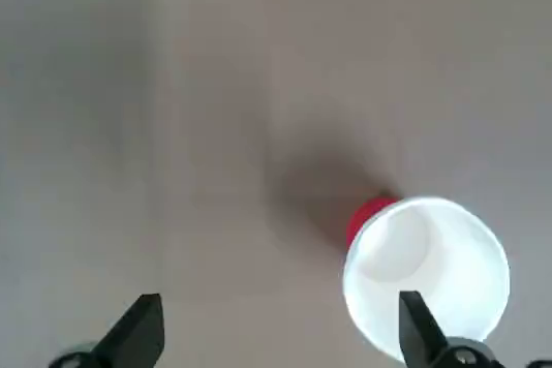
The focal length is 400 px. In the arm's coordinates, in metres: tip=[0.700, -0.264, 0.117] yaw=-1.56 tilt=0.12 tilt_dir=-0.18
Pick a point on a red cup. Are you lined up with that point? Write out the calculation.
Red cup: at (426, 274)
Spot straight below the gripper: (290, 239)
Error right in the picture ≈ 0.083 m
Error up in the picture ≈ -0.020 m
Picture right, in the arm's axes = (cos(yaw), sin(yaw)) = (cos(-1.56), sin(-1.56)) = (0.011, -1.000)
Picture up, in the arm's axes = (-sin(yaw), cos(yaw)) = (1.000, 0.011)
Move = error right × picture right + error up × picture up = 0.083 × (0.011, -1.000) + (-0.020) × (1.000, 0.011) = (-0.019, -0.083) m
Goal = tip + move = (0.700, -0.264) + (-0.019, -0.083) = (0.681, -0.347) m
Distance to move = √((-0.019)² + (-0.083)²) = 0.085 m
Lined up (within 0.02 m)? 0.085 ≥ 0.02, so no
